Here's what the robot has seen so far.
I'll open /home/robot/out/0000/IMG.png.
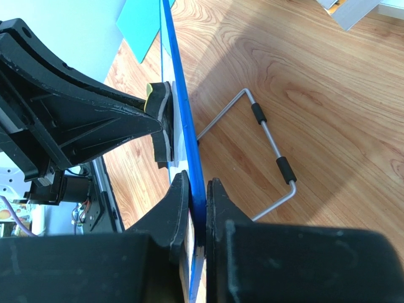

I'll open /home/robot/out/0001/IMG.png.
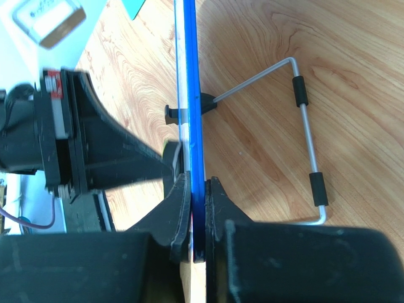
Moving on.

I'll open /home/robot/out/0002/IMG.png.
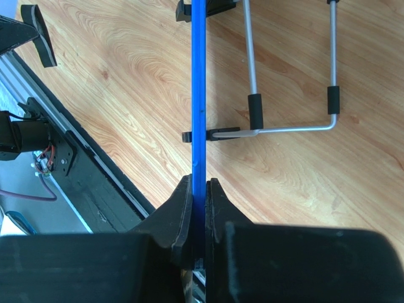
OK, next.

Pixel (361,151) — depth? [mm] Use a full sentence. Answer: The camera is separated from pixel (361,151) by 254 mm.
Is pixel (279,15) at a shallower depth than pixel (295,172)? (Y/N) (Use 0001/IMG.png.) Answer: N
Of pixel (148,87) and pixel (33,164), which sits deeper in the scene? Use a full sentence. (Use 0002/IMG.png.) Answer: Of the pair pixel (148,87) and pixel (33,164), the one farther out is pixel (33,164).
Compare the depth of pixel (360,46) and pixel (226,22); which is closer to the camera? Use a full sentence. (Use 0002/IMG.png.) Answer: Of pixel (360,46) and pixel (226,22), the one in front from the camera's view is pixel (360,46).
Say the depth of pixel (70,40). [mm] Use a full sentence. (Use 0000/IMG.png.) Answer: The depth of pixel (70,40) is 692 mm.
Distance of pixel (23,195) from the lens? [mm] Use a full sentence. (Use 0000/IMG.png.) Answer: The depth of pixel (23,195) is 514 mm.
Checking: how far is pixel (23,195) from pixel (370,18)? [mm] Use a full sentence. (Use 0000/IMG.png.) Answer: The vector from pixel (23,195) to pixel (370,18) has a length of 600 mm.
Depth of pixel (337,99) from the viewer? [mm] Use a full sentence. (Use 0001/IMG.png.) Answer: The camera is separated from pixel (337,99) by 225 mm.
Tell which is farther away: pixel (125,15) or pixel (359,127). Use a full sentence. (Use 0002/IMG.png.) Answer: Of pixel (125,15) and pixel (359,127), the one sitting further away is pixel (125,15).
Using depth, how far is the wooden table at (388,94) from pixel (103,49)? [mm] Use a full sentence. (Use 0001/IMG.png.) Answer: A string stretched from the wooden table at (388,94) to pixel (103,49) would measure 560 mm.
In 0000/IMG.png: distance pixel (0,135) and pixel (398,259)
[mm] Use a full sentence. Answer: As the crow flies, pixel (0,135) to pixel (398,259) is 204 mm.
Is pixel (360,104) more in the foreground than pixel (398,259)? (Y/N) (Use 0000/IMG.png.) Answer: N
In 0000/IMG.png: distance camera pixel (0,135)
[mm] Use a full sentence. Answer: The estimated depth of pixel (0,135) from the camera is 168 mm.
